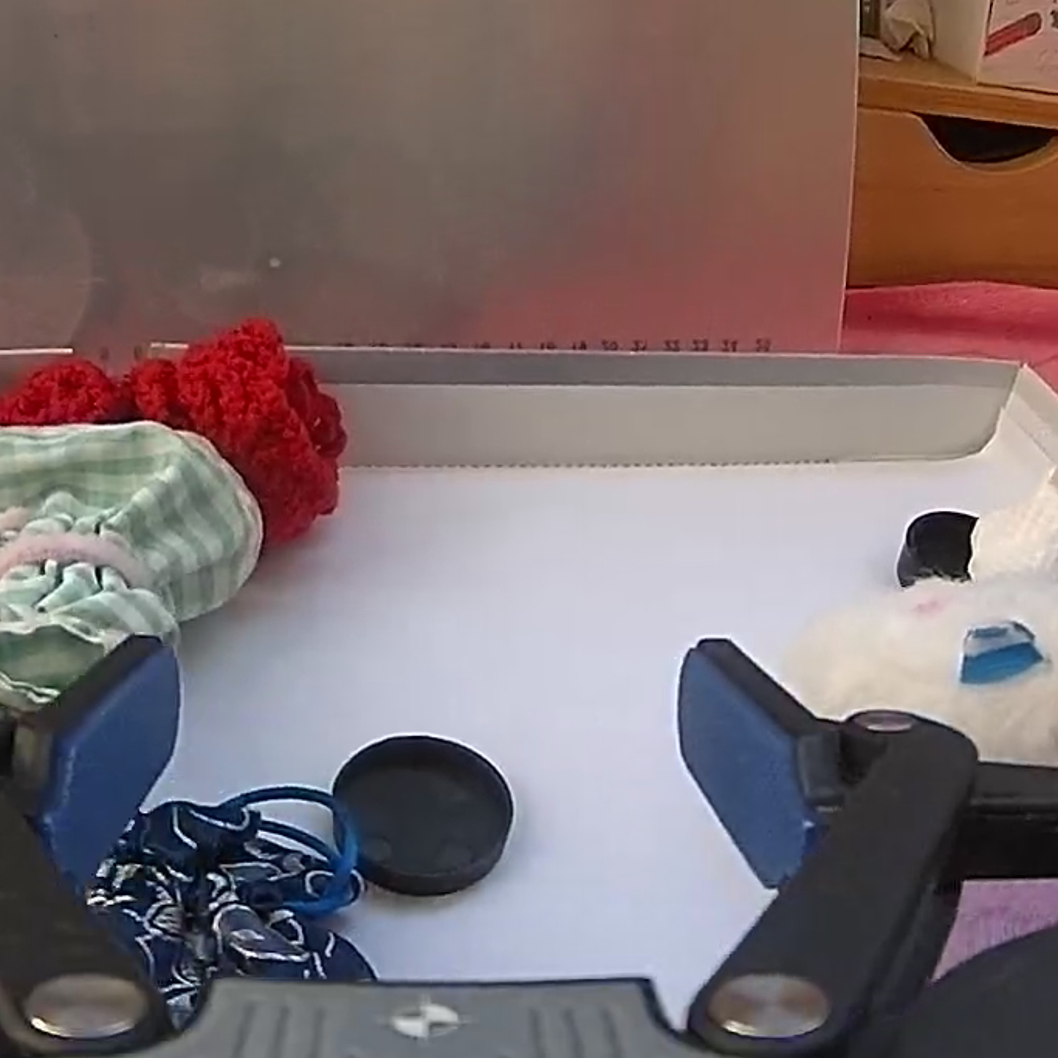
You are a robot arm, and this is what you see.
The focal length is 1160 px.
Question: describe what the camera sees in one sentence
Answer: A gripper with blue-padded jaws faces a shallow white box or tray holding a red crocheted item, a green and white fabric item, a dark blue patterned fabric item with a blue cord, black round caps and a fluffy cream object, with a wooden drawer in the background.

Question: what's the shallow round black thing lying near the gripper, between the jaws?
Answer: a black plastic cap or lid

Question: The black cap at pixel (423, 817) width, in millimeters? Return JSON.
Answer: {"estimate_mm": 32}

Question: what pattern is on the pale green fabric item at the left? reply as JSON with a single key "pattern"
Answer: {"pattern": "checked"}

